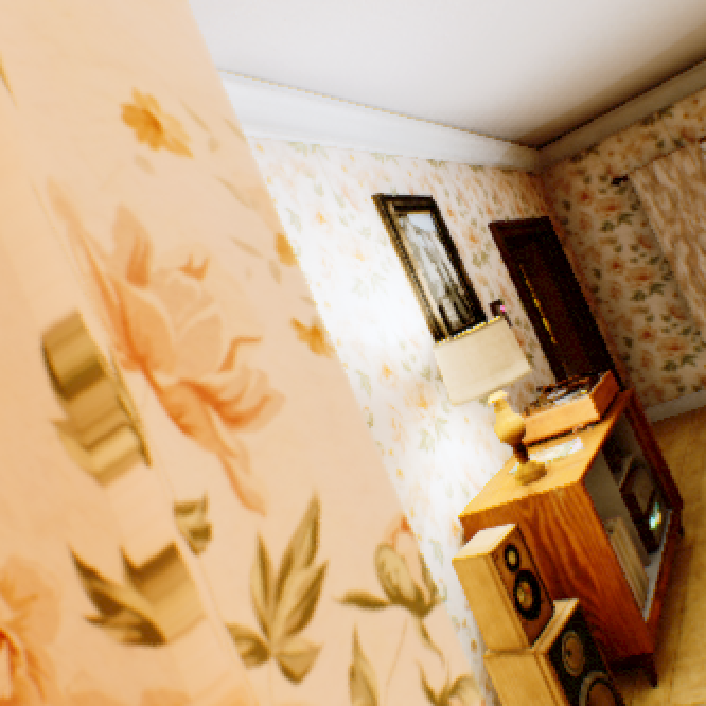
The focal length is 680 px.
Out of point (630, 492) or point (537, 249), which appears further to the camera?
point (537, 249)

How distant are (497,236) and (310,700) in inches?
192

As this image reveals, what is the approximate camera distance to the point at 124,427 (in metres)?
0.52

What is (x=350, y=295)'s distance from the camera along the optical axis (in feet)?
10.8

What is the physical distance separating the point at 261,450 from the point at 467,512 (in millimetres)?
2795

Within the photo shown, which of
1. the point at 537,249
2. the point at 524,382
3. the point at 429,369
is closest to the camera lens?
the point at 429,369

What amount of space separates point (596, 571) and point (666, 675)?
0.59 metres

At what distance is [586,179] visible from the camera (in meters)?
6.83

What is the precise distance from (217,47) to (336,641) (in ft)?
8.62

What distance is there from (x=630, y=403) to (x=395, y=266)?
5.92 ft

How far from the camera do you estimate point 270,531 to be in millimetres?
577

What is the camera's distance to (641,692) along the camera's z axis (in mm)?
2974

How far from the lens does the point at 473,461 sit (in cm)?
366

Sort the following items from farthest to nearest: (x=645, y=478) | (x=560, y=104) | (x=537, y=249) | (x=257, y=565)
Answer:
(x=537, y=249) → (x=560, y=104) → (x=645, y=478) → (x=257, y=565)

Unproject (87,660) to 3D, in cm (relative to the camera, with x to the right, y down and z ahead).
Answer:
(-19, 23, 57)

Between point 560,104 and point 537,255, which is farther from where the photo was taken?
point 537,255

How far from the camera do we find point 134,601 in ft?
1.72

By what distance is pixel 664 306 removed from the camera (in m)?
6.68

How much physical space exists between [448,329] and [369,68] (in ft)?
4.93

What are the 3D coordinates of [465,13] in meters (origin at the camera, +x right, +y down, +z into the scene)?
(0.57, -1.68, 3.17)

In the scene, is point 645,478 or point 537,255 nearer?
point 645,478

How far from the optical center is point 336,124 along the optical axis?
12.0 ft

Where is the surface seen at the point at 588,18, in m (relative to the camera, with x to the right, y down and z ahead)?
(1.44, -2.04, 3.80)
